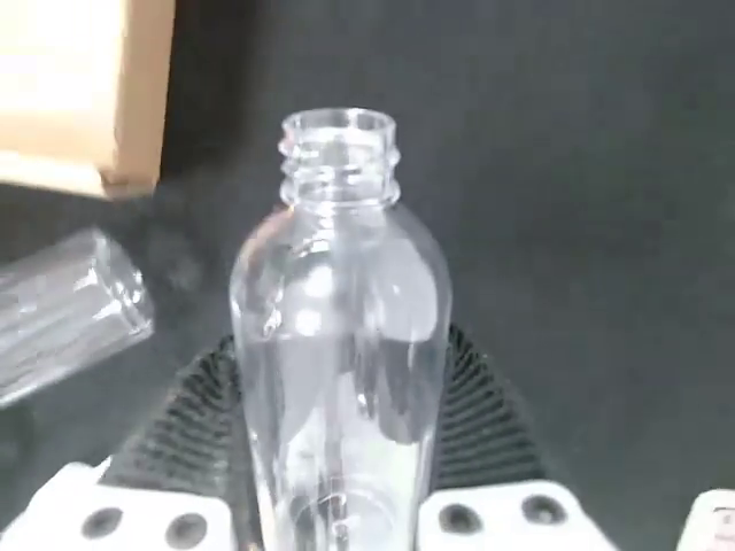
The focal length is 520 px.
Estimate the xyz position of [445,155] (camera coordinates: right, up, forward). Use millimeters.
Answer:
(33, 45, 201)

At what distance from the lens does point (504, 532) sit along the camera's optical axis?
0.244ft

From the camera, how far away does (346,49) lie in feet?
0.626

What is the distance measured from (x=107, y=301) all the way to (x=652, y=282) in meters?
0.218

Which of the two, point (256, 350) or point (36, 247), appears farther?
point (36, 247)

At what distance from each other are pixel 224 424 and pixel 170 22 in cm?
15.0

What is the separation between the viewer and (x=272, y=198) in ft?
0.659

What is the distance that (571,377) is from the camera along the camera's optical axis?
0.736 feet

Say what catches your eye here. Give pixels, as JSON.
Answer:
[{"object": "uncapped clear bottle", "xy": [342, 288]}]

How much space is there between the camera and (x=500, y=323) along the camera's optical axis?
0.218 meters

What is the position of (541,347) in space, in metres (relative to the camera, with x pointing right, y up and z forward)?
(0.077, -0.032, 0.221)

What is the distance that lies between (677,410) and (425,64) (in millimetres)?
183

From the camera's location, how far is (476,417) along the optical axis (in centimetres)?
9.8

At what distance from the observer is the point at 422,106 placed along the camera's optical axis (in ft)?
0.646

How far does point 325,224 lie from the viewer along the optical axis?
101mm

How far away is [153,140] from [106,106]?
0.021 m

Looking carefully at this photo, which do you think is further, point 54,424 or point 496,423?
point 54,424

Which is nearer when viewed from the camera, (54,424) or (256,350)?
(256,350)
